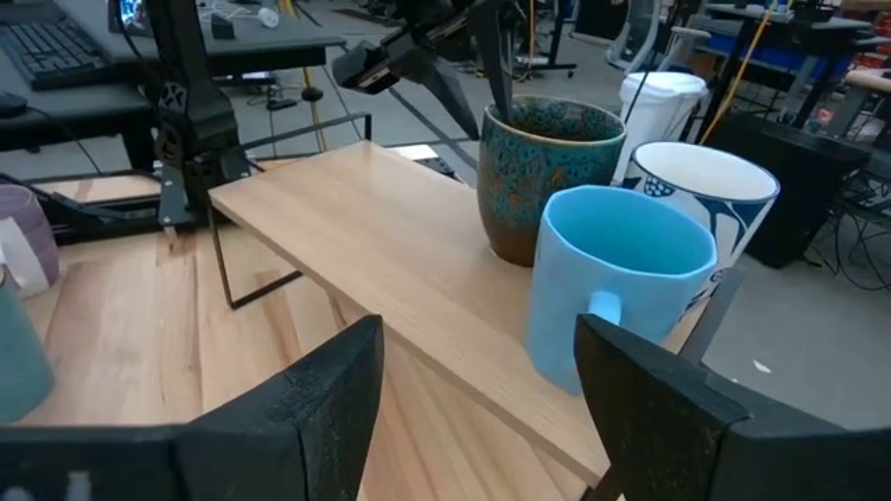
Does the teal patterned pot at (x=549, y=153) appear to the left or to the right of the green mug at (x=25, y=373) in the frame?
right
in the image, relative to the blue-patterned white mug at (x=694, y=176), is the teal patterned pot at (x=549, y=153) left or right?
left
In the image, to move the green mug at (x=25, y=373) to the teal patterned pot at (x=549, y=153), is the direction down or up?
up
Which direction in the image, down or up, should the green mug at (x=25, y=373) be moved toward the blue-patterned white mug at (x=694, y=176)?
up
